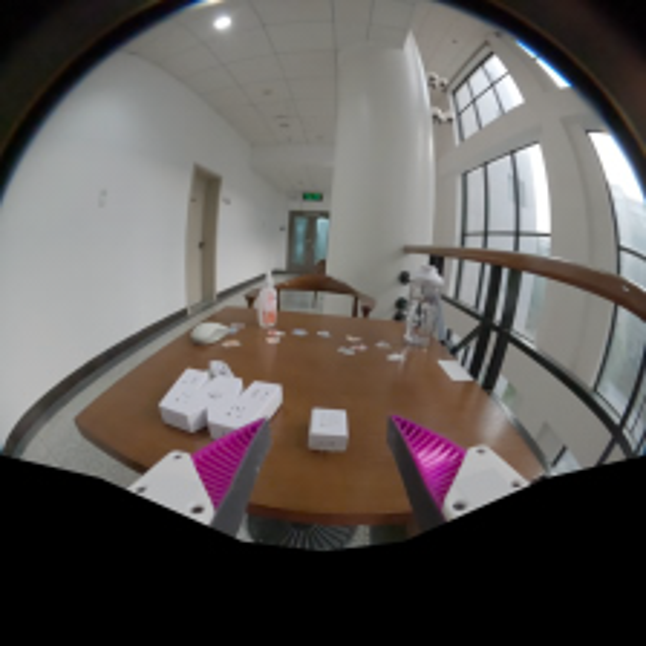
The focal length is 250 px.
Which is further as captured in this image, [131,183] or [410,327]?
[131,183]

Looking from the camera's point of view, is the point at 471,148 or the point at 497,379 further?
the point at 471,148

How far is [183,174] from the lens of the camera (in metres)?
2.399

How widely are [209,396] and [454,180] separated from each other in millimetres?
7046

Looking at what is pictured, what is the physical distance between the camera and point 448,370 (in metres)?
0.502

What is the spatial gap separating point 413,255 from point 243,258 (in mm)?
4154

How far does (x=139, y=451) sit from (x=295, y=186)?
7.276 metres

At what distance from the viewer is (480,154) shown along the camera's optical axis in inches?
143.83

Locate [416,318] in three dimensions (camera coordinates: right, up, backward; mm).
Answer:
(232, 9, -600)

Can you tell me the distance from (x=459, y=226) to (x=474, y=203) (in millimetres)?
809

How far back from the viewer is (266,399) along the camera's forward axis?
318mm

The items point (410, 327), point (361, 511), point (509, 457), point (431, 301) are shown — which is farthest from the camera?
point (410, 327)

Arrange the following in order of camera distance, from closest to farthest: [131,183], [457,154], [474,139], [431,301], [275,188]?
[431,301], [131,183], [474,139], [457,154], [275,188]

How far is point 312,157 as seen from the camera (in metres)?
4.485

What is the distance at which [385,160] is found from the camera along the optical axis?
1499 mm

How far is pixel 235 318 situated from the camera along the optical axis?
29.40 inches

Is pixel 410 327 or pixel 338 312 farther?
pixel 338 312

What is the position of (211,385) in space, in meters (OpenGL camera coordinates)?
(-0.160, -0.090, -0.331)

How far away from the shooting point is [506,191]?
138.73 inches

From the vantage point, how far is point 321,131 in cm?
370.9

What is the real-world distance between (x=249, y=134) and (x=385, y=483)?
5.354 metres

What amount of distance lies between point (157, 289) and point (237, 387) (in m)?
2.702

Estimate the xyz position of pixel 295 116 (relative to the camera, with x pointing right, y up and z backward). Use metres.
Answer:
(-0.466, 3.430, -3.128)
